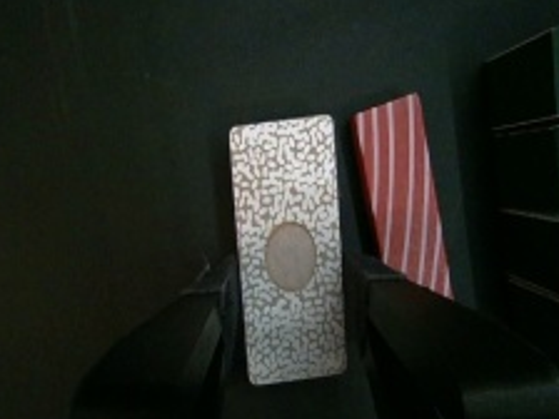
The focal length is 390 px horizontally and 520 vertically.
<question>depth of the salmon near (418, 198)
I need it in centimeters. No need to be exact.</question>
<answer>15 centimeters.</answer>
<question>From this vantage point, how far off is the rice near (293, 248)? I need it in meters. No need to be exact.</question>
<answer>0.14 meters.</answer>
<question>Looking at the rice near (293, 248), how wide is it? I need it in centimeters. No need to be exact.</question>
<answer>3 centimeters.</answer>
